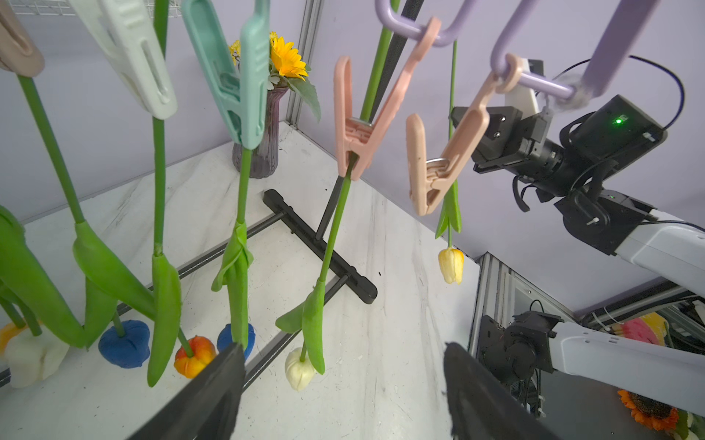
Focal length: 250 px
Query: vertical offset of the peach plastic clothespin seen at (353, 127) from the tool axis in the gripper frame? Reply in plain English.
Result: The gripper's vertical error to the peach plastic clothespin seen at (353, 127), expressed in its own frame, is 7.0 cm up.
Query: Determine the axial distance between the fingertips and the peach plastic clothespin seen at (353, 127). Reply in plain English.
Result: Moving straight along its axis, the tool tip reaches the level of the peach plastic clothespin seen at (353, 127) after 6.1 cm.
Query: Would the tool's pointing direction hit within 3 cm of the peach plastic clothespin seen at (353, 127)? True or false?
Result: false
